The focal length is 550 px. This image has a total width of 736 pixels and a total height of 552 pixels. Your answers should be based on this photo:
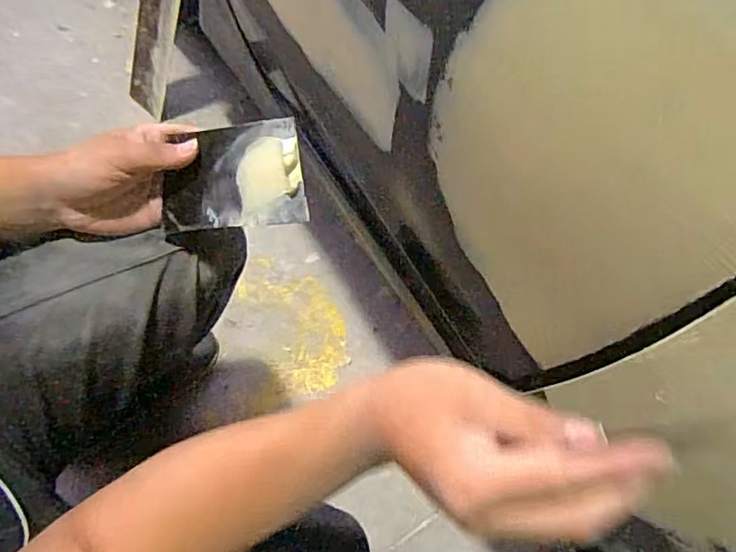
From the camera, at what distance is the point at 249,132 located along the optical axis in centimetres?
40.0

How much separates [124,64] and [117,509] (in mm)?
1006

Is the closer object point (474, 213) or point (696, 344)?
point (696, 344)

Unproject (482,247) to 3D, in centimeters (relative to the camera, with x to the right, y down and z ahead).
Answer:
(9.6, -2.4, 46.6)

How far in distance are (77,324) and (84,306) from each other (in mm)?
16

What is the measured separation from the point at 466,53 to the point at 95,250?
32.0 cm

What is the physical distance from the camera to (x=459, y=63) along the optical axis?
0.37 metres

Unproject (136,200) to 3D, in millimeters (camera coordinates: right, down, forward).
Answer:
(-182, -60, 436)

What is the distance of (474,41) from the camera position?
34.6cm

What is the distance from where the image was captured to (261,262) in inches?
37.26

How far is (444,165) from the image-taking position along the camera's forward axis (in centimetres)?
45.2

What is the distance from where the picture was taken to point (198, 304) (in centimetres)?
48.9

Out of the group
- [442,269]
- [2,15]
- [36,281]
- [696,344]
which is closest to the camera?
[696,344]

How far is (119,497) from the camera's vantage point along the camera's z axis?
0.36 meters

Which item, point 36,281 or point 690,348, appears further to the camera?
point 36,281

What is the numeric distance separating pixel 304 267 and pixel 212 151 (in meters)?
0.56

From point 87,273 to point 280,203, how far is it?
0.560 ft

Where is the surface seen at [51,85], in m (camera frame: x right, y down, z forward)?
(-0.609, -0.367, 1.063)

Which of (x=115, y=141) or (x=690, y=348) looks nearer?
(x=690, y=348)

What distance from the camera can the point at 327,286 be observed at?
96.0 centimetres

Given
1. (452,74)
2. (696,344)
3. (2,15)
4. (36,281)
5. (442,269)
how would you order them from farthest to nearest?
(2,15) > (442,269) > (36,281) > (452,74) > (696,344)

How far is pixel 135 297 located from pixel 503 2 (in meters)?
0.35

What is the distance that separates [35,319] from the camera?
0.44 meters
